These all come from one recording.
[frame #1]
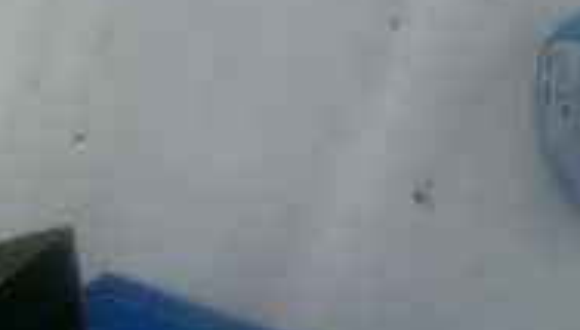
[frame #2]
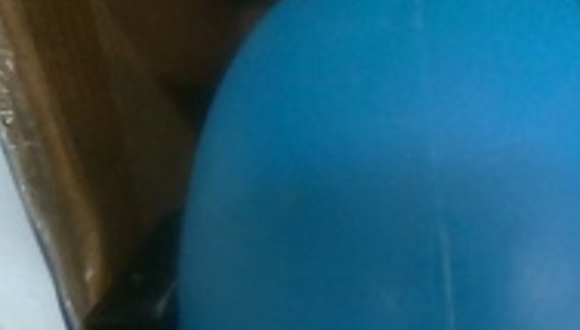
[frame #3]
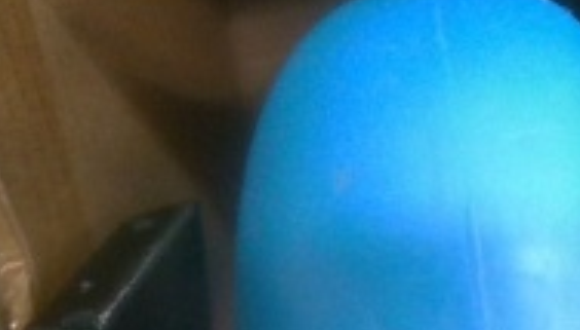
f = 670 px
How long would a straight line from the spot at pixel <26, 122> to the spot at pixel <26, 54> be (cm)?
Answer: About 0.9cm, straight-line.
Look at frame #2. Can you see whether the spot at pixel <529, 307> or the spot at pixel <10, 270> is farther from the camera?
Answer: The farther one is the spot at pixel <10, 270>.
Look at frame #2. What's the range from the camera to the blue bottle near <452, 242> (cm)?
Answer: 6.6cm.
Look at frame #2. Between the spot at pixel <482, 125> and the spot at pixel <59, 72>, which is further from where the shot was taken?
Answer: The spot at pixel <59, 72> is the more distant one.
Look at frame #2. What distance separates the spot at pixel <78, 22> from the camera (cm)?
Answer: 10.1cm.
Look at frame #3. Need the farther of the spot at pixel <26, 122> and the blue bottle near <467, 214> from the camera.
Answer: The more distant is the spot at pixel <26, 122>.
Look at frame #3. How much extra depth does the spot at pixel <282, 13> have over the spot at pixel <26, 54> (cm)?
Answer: 13.3cm farther.
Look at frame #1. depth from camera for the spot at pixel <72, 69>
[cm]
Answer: Maybe 30.9cm.
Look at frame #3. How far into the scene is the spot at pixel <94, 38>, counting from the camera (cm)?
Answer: About 11.2cm from the camera.
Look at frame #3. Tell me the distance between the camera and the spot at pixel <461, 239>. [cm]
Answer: Maybe 6.5cm.
